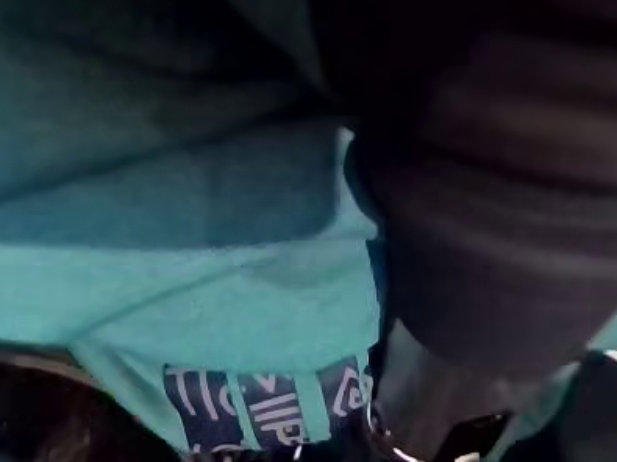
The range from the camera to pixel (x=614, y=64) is 98 millimeters.
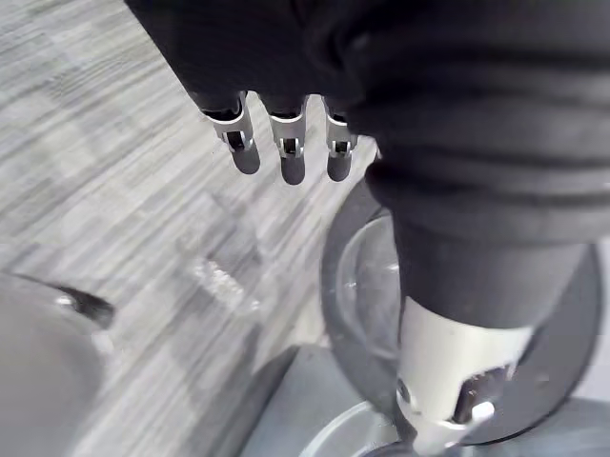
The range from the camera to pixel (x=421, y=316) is 74 millimeters.
